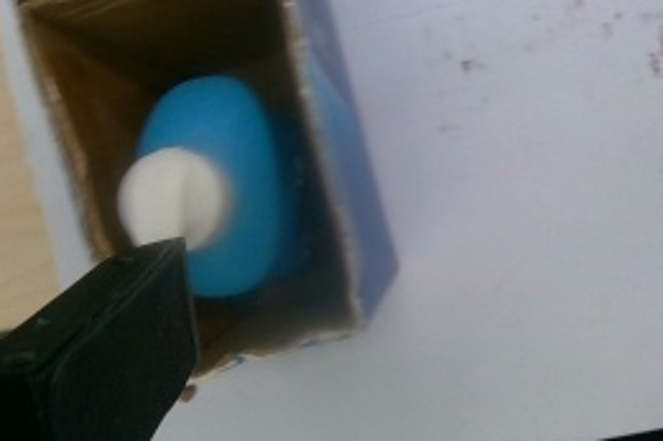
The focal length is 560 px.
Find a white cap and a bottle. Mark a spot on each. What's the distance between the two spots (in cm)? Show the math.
White cap: pixel (174, 197), depth ≈ 16.3 cm
Bottle: pixel (210, 192), depth ≈ 17.3 cm
Offset across the image ≈ 0.8 cm
Depth offset = 17.3 - 16.3 = 1.0 cm
Distance = sqrt(offset across the image^2 + depth offset^2) = sqrt(0.8^2 + 1.0^2) = 1.3 cm
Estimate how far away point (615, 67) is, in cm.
34.7
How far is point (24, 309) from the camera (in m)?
0.406
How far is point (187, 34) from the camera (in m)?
0.268
